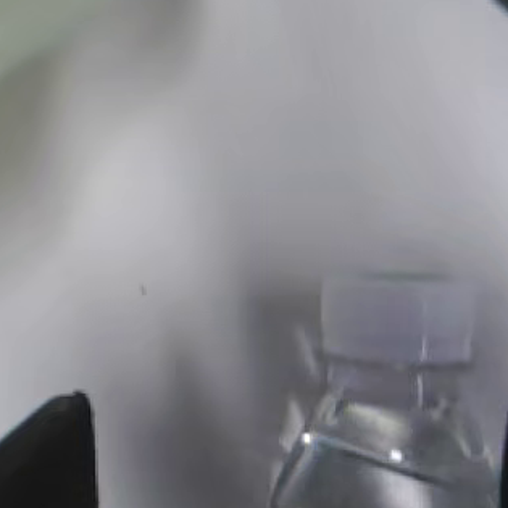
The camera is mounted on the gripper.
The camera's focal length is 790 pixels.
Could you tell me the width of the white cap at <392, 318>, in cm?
It's about 2.2 cm across.

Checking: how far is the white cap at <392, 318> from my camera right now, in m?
Around 0.205 m.

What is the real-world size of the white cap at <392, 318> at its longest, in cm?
It measures roughly 4.0 cm.

